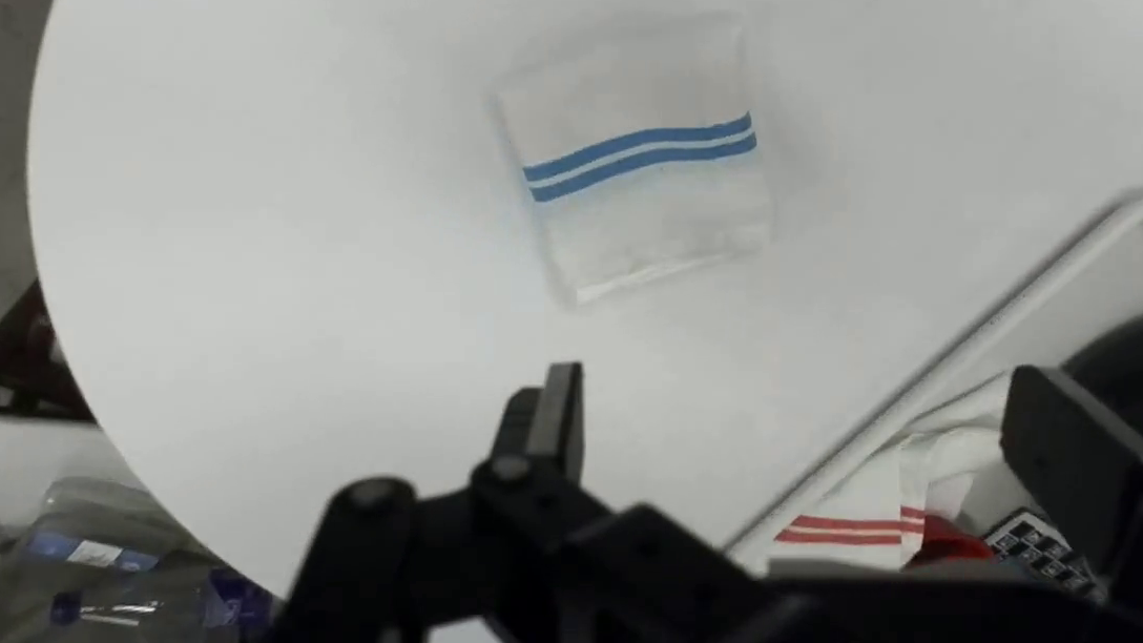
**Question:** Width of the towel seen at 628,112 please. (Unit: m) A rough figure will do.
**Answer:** 0.16 m.

